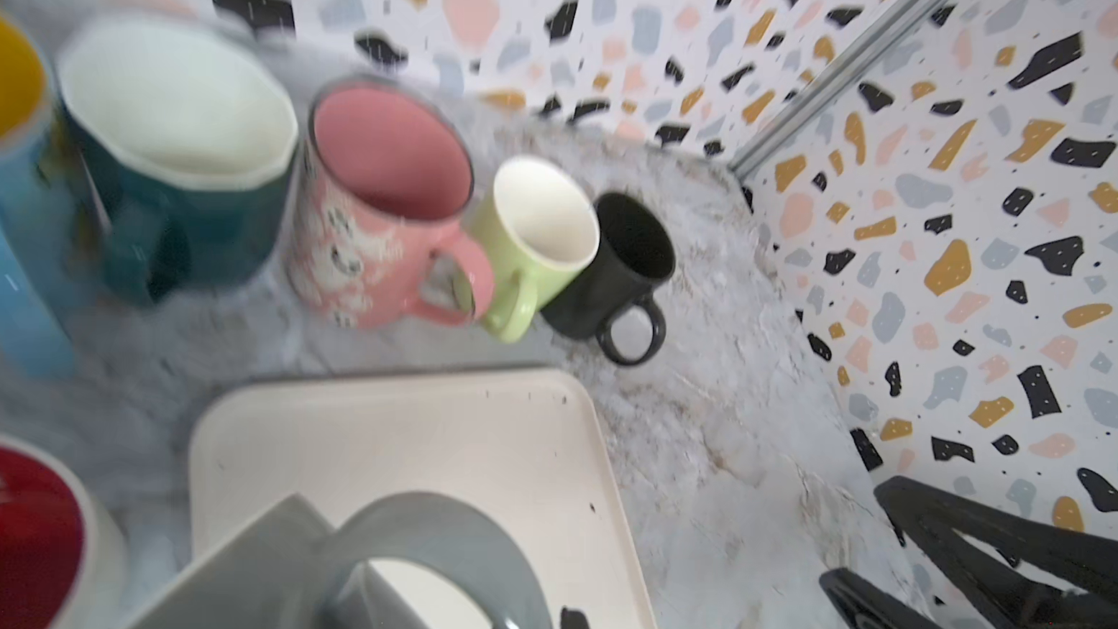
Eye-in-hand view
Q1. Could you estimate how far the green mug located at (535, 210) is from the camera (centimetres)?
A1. 35.6 centimetres from the camera.

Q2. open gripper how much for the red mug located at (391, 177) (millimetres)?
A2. Approximately 89 millimetres.

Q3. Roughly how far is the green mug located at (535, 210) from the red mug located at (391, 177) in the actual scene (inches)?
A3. The distance is about 4.1 inches.

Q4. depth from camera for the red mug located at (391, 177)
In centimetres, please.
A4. 29.9 centimetres.

